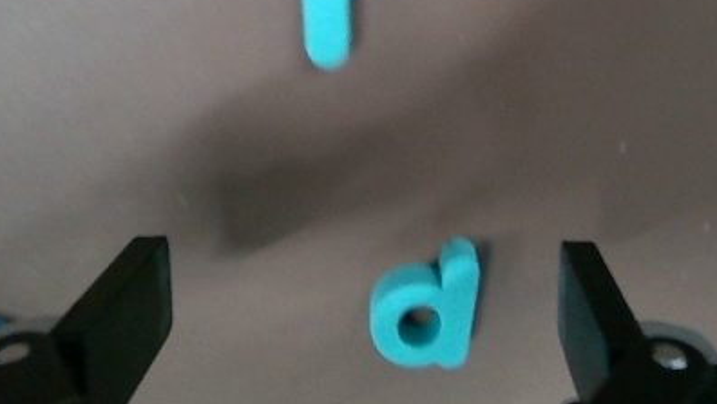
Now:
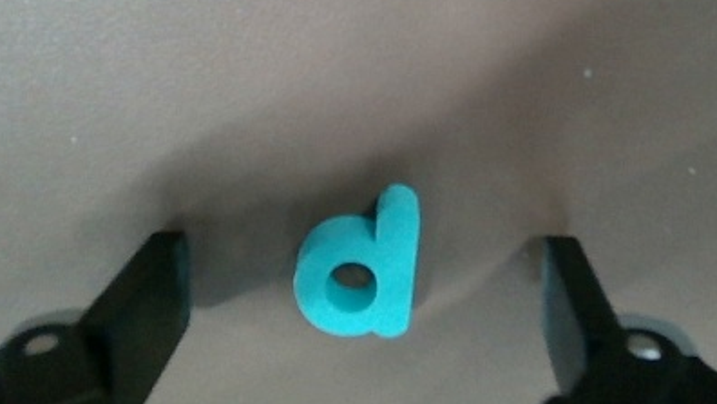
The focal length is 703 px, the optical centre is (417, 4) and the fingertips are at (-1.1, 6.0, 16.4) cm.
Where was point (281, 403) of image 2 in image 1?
out of view
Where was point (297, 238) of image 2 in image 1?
[372, 284]
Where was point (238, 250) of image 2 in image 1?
[322, 296]
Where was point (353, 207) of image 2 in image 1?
[421, 258]
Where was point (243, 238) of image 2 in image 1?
[326, 285]
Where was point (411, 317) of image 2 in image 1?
[470, 352]
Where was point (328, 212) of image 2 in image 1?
[398, 263]
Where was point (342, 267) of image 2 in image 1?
[411, 310]
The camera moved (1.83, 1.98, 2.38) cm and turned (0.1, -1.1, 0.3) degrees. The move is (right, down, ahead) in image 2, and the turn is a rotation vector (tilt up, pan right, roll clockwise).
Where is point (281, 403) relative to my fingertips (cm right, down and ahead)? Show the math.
In image 1: out of view, so can't triangulate
Depth ≈ 15.9 cm
Right of the camera = (x − centre x) × depth ÷ focal length = (281 − 417) × 15.9 ÷ 703 = -3.1 cm
Down from the camera = (y − centre y) × depth ÷ focal length = (403 − 4) × 15.9 ÷ 703 = 9.0 cm
From the fingertips = (right, down, depth) − fingertips = (-3.1, 9.0, 15.9) − (-1.1, 6.0, 16.4) = (-2.0, 3.0, -0.5) cm
Between the fingers? no
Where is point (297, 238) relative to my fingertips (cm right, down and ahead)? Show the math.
In image 1: (372, 284)
Lens distortion: small
With the camera's turn undone = (372, 284) rotated by (-0.1, 1.1, -0.3) degrees = (387, 285)
Shift in x = 387 − 297 = 90 px
Pixels from centre = 387 − 417 = -30 px
Depth = (focal length × move right − pixels from centre × move ahead) ÷ shift = (703 × 1.83 − (-30) × 2.38) ÷ 90 = (1286.49 − (-71.4)) ÷ 90 = 1357.89 ÷ 90 = 15.1 cm
Right of the camera = (x − centre x) × depth ÷ focal length = (297 − 417) × 15.1 ÷ 703 = -2.6 cm
Down from the camera = (y − centre y) × depth ÷ focal length = (238 − 4) × 15.1 ÷ 703 = 5.0 cm
From the fingertips = (right, down, depth) − fingertips = (-2.6, 5.0, 15.1) − (-1.1, 6.0, 16.4) = (-1.5, -1.0, -1.3) cm
Between the fingers? maybe
